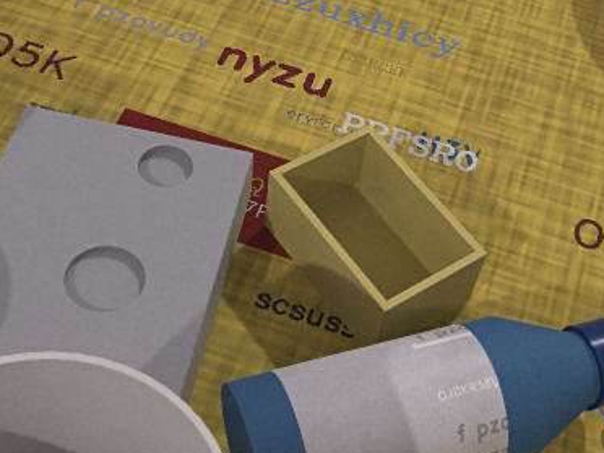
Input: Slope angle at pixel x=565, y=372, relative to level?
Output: 33 degrees
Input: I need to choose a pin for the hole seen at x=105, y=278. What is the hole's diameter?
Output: 3 cm
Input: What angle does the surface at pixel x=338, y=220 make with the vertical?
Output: 90 degrees
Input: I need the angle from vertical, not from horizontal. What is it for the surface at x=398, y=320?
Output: 0 degrees
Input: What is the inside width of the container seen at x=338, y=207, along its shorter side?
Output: 4 cm
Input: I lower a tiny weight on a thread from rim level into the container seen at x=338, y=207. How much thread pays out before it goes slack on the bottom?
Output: 3 cm
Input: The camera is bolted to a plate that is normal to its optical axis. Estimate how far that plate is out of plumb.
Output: 53 degrees
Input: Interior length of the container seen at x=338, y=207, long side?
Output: 6 cm
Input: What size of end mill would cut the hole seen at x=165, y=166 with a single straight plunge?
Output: 2 cm
